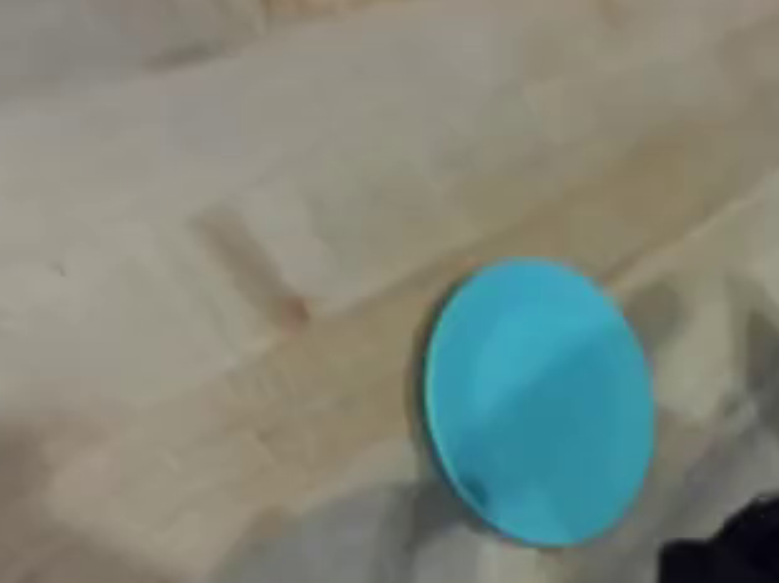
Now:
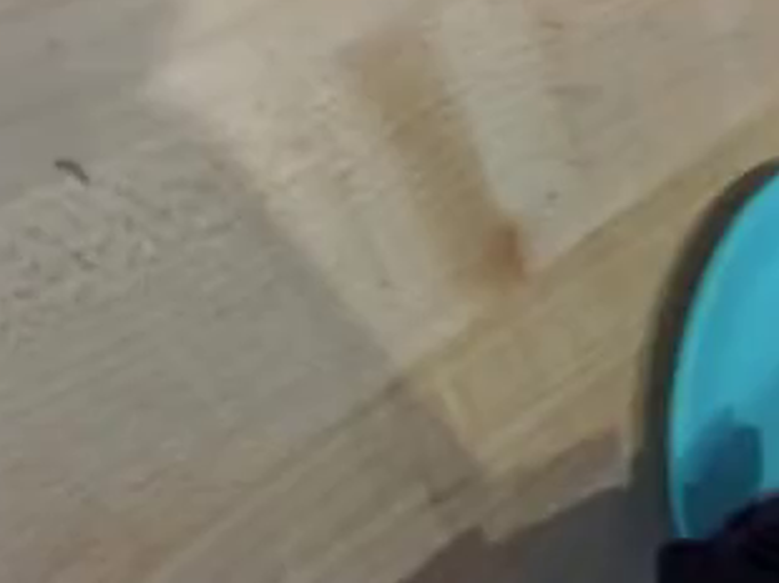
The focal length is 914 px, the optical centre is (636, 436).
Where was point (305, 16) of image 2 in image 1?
[168, 204]
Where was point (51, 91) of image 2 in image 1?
[51, 239]
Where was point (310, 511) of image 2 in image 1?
[186, 432]
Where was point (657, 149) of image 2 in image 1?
[398, 258]
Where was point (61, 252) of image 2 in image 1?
[56, 302]
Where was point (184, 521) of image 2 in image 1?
[116, 426]
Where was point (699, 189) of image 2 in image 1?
[437, 279]
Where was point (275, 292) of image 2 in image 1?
[159, 323]
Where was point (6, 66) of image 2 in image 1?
[33, 230]
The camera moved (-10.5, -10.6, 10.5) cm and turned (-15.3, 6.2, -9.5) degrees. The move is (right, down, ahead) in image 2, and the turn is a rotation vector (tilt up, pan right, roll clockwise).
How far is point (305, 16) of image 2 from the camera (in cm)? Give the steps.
In image 1: (168, 204)
Lens distortion: small
With the camera's turn undone = (168, 204) rotated by (15.3, -6.2, 9.5) degrees = (39, -213)
Shift in x = 39 − 305 = -266 px
Pixels from centre = 39 − 636 = -597 px
Depth = (focal length × move right − pixels from centre × move ahead) / shift = (914 × (-10.5) − (-597) × 10.5) / (-266) = (-9597 − (-6268.5)) / (-266) = -3328.5 / (-266) = 12.5 cm
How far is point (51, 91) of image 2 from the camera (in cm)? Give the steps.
In image 1: (51, 239)
Lens distortion: small
With the camera's turn undone = (51, 239) rotated by (15.3, -6.2, 9.5) degrees = (-113, -199)
Shift in y = -199 − 91 = -290 px
Pixels from centre = -199 − 436 = -635 px
Depth = (focal length × move down − pixels from centre × move ahead) / shift = (914 × (-10.6) − (-635) × 10.5) / (-290) = (-9688.4 − (-6667.5)) / (-290) = -3020.9 / (-290) = 10.4 cm
